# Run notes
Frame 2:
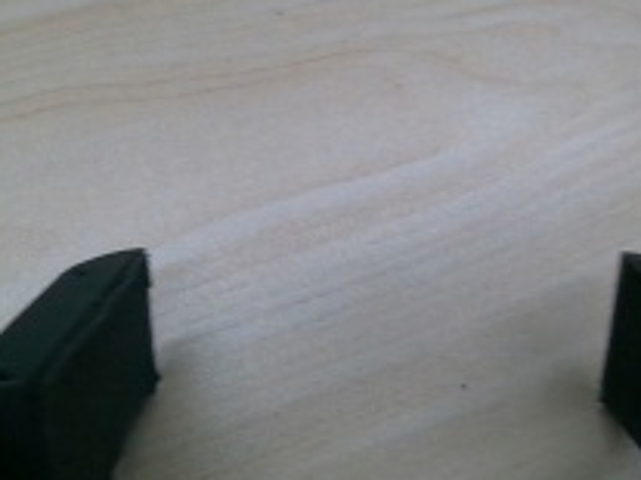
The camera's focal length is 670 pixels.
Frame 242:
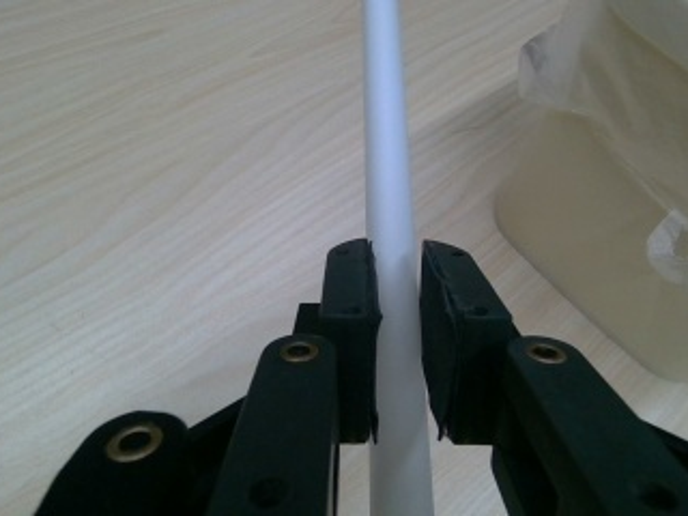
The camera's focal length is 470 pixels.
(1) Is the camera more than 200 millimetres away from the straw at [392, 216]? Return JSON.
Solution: {"answer": false}
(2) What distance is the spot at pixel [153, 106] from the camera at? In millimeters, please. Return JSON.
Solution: {"answer_mm": 293}
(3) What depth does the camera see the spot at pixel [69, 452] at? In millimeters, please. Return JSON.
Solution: {"answer_mm": 196}
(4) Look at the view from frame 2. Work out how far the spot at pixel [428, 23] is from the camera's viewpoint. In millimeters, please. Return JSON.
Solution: {"answer_mm": 142}
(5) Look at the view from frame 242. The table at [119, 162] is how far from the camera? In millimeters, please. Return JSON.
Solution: {"answer_mm": 270}
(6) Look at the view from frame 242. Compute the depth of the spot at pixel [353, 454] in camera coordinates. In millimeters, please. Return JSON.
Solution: {"answer_mm": 205}
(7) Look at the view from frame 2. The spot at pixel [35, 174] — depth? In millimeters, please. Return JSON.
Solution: {"answer_mm": 122}
